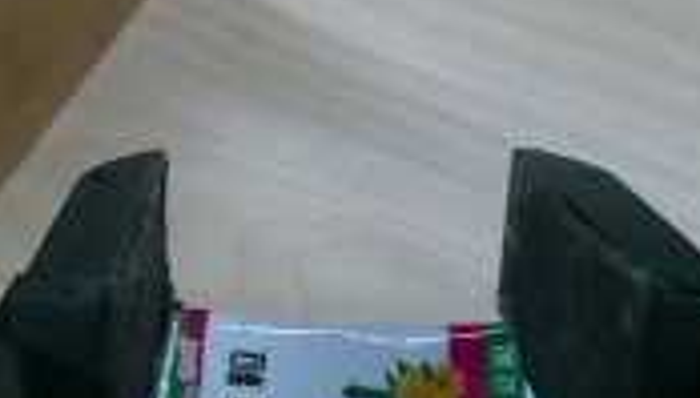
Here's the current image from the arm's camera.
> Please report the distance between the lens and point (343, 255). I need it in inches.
Around 6.9 inches.
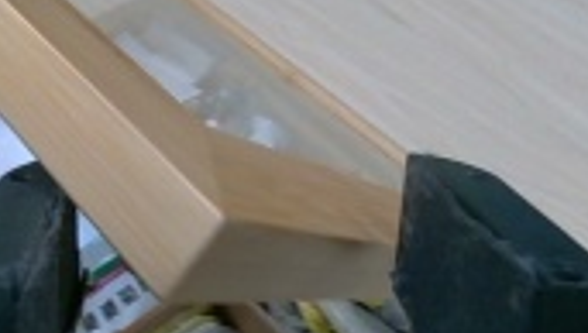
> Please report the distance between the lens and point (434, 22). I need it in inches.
Around 19.3 inches.
